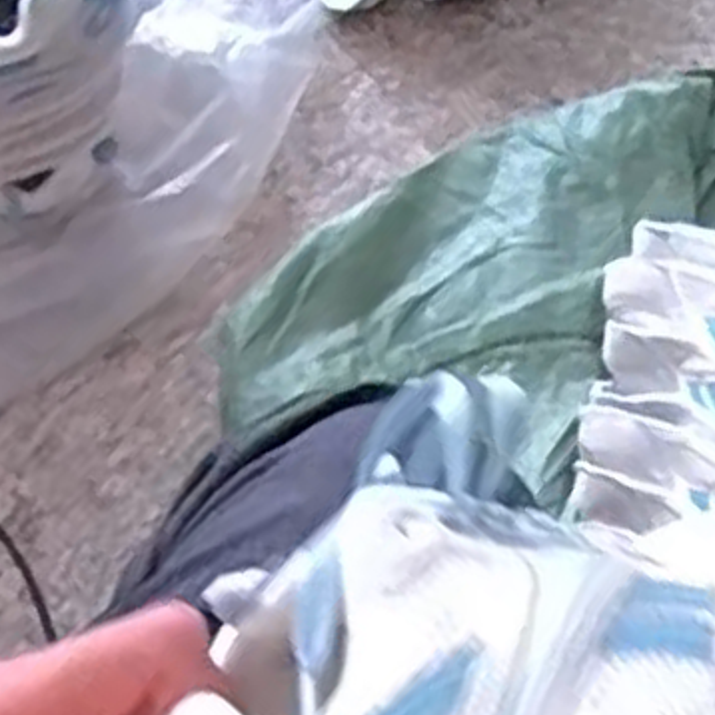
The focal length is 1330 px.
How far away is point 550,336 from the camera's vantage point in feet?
2.899

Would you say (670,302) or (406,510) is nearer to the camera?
(406,510)

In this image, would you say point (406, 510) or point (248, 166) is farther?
point (248, 166)

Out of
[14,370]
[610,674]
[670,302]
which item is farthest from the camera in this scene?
[14,370]

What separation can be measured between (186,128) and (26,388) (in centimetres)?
21.2

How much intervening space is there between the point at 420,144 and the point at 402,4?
12.4 centimetres

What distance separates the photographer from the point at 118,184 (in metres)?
0.936

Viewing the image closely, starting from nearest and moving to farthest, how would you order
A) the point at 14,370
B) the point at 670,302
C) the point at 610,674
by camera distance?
the point at 610,674, the point at 670,302, the point at 14,370

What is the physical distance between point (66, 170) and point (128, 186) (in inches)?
2.06

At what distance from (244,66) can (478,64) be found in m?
0.183

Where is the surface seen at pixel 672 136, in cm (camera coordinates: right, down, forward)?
(22.5, -15.8, 93.4)

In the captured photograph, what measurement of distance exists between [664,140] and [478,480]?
662mm

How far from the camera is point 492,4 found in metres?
1.030

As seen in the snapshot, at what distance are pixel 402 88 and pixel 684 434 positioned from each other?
383 mm

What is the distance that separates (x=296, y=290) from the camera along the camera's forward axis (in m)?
0.890

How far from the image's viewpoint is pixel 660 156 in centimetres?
93.1

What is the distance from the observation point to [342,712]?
281mm

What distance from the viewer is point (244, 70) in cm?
95.7

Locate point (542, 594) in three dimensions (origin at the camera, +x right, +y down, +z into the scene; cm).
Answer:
(4.2, 5.4, 30.6)

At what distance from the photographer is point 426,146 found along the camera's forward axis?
3.241 ft

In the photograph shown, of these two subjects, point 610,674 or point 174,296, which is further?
point 174,296

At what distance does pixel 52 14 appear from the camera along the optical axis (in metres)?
0.763

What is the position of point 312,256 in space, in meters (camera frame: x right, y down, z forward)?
(-0.030, -0.068, 0.903)
